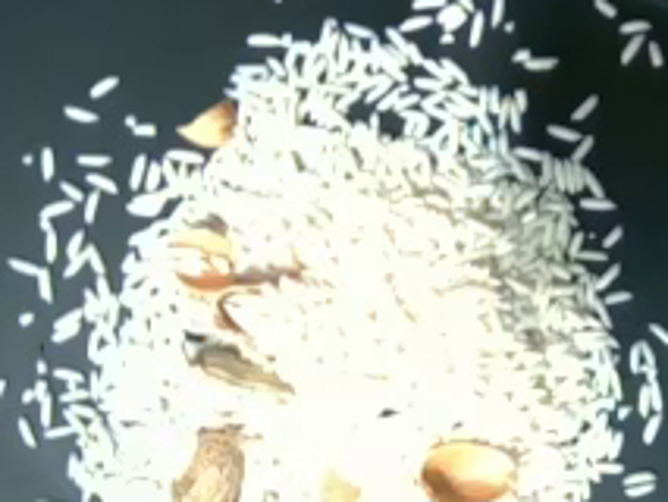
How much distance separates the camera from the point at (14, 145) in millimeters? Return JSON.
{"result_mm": 224}

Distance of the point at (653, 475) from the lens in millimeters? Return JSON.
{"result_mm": 206}

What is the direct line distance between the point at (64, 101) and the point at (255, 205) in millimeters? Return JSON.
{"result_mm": 43}

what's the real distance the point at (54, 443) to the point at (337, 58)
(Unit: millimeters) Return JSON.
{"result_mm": 99}

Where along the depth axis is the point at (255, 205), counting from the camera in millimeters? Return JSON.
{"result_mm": 214}

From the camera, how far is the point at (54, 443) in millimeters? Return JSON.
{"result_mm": 227}

